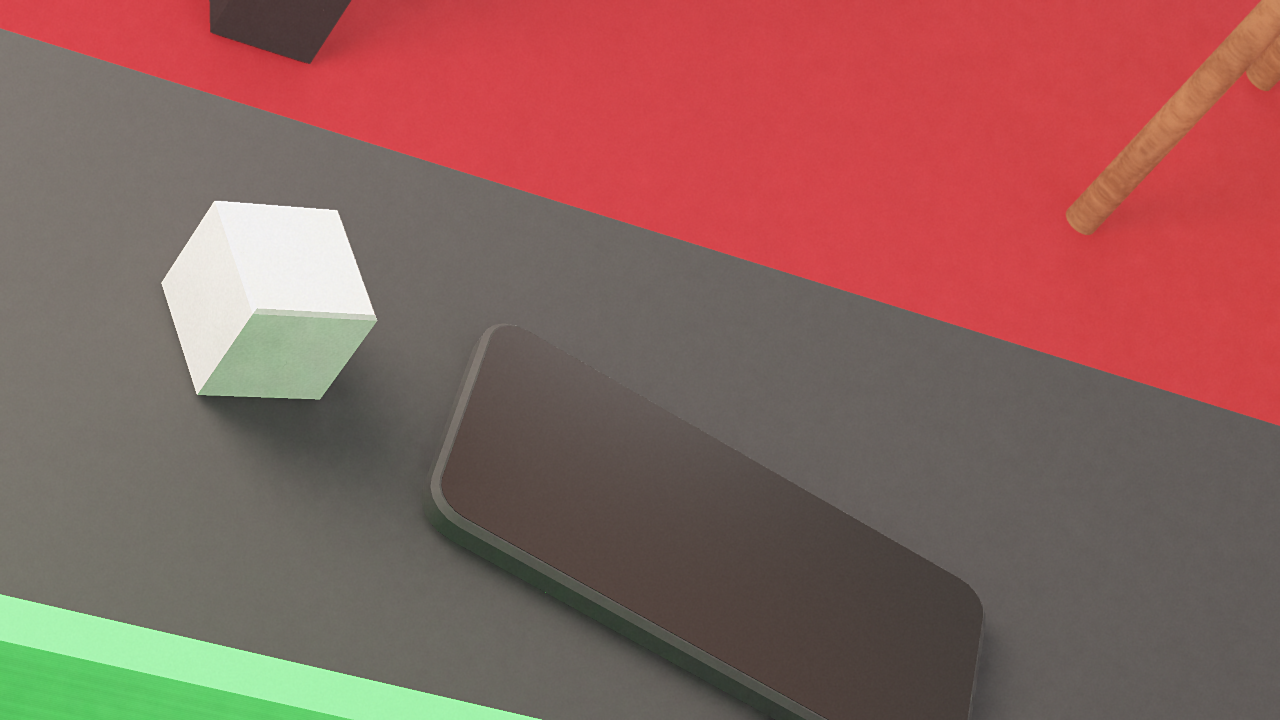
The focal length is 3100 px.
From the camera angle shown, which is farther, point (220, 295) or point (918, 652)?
point (918, 652)

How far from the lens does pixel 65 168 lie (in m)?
0.739

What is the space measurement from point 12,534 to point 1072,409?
0.342 m

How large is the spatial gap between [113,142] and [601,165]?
147.5cm

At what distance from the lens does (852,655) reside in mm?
762

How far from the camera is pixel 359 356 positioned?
751 mm

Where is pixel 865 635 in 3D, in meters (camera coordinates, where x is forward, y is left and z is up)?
(0.769, -0.056, -0.068)

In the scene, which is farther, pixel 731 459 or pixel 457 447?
pixel 731 459

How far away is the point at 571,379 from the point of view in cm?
77.2

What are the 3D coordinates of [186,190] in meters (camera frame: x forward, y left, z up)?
(0.756, 0.110, 0.041)

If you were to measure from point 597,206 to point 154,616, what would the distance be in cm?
153.3

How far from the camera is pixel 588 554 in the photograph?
737 mm

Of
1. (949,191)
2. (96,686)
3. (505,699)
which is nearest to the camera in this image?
(96,686)

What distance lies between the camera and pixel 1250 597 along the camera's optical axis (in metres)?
0.874

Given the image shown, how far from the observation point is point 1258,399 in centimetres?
246.7

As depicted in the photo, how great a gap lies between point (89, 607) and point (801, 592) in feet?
0.621

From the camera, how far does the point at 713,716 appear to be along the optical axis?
2.418 ft
